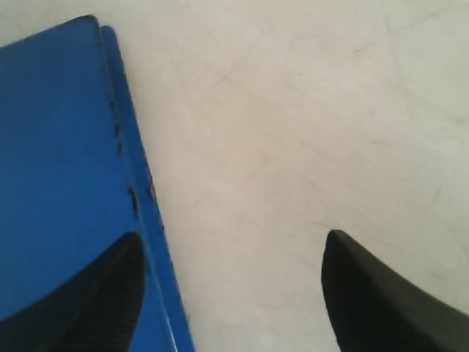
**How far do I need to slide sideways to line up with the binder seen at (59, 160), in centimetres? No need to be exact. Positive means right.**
-9

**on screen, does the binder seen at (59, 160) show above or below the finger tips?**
above

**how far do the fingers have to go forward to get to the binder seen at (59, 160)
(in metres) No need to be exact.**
0.08

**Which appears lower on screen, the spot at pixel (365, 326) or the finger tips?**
the spot at pixel (365, 326)

